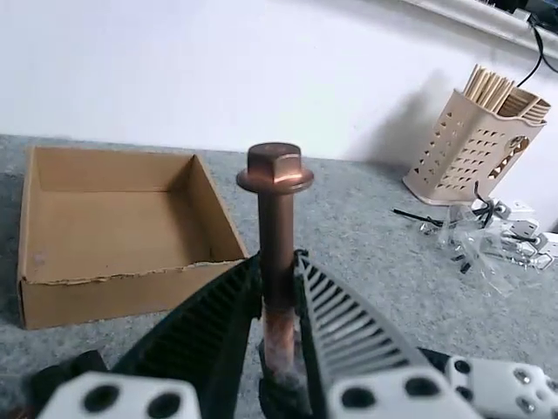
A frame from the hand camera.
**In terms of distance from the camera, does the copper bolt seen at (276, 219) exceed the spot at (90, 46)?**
nope

